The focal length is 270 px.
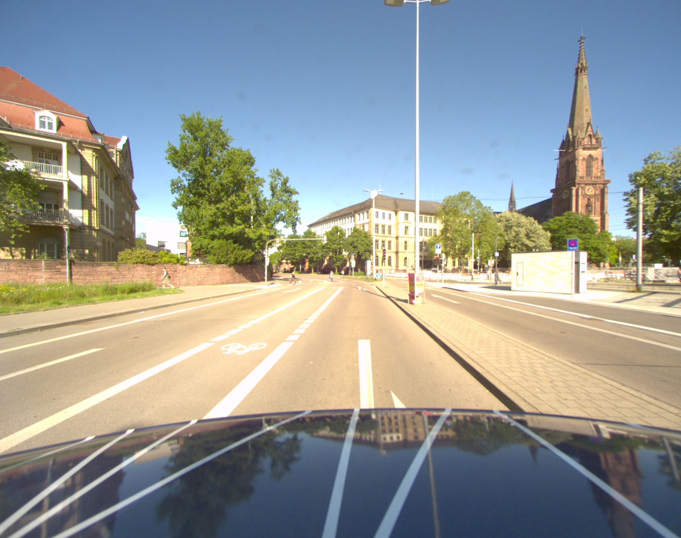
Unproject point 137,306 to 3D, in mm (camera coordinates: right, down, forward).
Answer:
(-9646, 1806, 13615)

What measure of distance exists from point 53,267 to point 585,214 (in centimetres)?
10804

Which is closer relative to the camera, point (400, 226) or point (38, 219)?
point (38, 219)

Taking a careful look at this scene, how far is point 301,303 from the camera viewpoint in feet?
47.1

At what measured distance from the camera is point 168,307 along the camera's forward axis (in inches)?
547

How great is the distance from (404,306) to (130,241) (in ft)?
185

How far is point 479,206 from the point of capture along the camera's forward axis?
203 feet

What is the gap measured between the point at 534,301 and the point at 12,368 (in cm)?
1837

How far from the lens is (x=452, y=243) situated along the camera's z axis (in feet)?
201

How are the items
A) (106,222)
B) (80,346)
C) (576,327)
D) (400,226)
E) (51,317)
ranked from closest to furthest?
(80,346), (576,327), (51,317), (106,222), (400,226)

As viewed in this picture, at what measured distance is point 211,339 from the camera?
7217mm

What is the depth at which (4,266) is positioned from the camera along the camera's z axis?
19.7m

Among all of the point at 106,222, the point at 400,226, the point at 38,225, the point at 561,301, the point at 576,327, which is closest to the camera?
the point at 576,327

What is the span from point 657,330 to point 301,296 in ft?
52.7

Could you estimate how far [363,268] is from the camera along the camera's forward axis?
78.8 metres

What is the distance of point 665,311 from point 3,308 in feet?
87.3

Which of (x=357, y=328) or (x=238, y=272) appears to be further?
(x=238, y=272)

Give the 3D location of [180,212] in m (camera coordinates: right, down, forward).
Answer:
(-20.06, -7.07, 35.87)

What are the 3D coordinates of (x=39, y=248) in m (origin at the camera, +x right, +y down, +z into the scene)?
(-30.67, -2.04, 29.97)

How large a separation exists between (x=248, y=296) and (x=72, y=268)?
13.8m

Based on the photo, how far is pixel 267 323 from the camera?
9.14 m

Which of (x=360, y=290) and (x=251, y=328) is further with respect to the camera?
(x=360, y=290)

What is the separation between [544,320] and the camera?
336 inches
